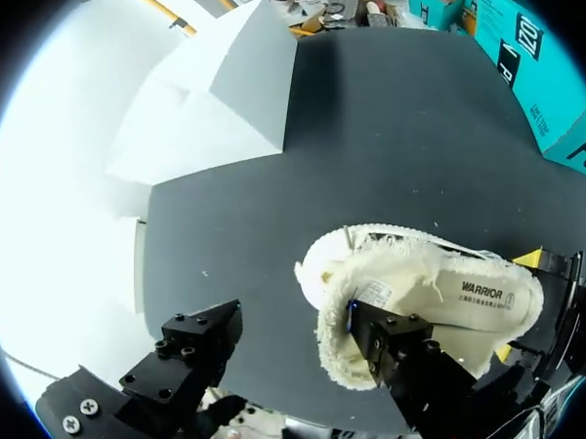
### Between the spot at (x=261, y=135) and the spot at (x=203, y=68), how far is it (centimetres)? Round it. Number only.
11

### Ranking the spot at (x=261, y=135) and the spot at (x=146, y=337) by distance from the camera, which comes out farther?
spot at (x=146, y=337)

### Identify whichever of the spot at (x=370, y=97) and the spot at (x=232, y=187) lies farther from the camera.
spot at (x=232, y=187)

### How far away does the spot at (x=203, y=68) sit from the point where this was shot (centimetres)? Round it. Number only.
17

### Please report the distance between the lens and the spot at (x=333, y=81). Measure in centimetres. Round it. Number only.
26

### Is the gap between the camera and the spot at (x=137, y=186) smaller than 200 centimeters? Yes or no?
Yes

